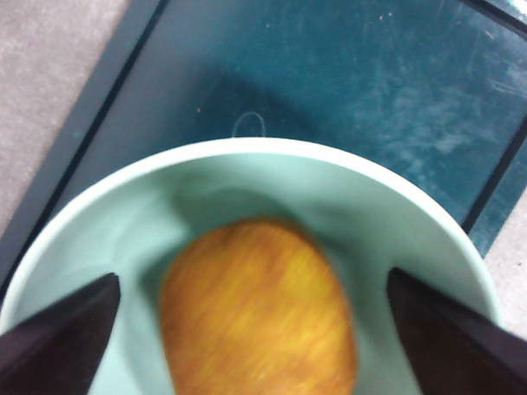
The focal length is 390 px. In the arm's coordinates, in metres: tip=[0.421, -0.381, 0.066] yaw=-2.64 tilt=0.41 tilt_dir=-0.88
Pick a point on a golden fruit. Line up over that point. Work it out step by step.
Golden fruit: at (258, 312)
Going straight down, the gripper lands at: (258, 281)
Offset right in the image ≈ 0.001 m
Offset up in the image ≈ -0.005 m
Image right, in the arm's axes = (cos(yaw), sin(yaw)) = (cos(-2.64), sin(-2.64)) = (-0.877, -0.481)
Image up, in the arm's axes = (-sin(yaw), cos(yaw)) = (0.481, -0.877)
Move = offset right × image right + offset up × image up = 0.001 × (-0.877, -0.481) + (-0.005) × (0.481, -0.877) = (-0.003, 0.004) m
New position = tip + move = (0.421, -0.381) + (-0.003, 0.004) = (0.418, -0.377) m
Length of the move = √((-0.003)² + 0.004²) = 0.005 m
Lined up to begin with (within 0.02 m)? 0.005 < 0.02, so yes
